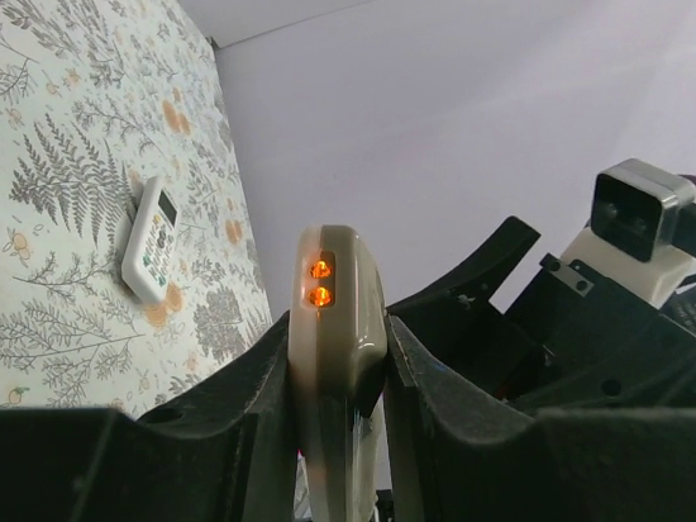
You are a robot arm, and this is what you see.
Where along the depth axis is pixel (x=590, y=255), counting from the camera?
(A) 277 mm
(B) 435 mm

(A)

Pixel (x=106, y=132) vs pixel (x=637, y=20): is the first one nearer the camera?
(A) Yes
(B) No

(A)

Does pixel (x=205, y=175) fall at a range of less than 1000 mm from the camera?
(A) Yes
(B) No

(A)

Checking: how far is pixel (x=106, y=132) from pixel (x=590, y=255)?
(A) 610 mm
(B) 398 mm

(B)

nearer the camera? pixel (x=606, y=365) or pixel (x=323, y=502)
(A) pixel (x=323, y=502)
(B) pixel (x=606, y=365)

(A)

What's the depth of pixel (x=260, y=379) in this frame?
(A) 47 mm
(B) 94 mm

(B)

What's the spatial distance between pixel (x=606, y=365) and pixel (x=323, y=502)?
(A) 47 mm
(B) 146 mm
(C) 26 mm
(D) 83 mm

(B)

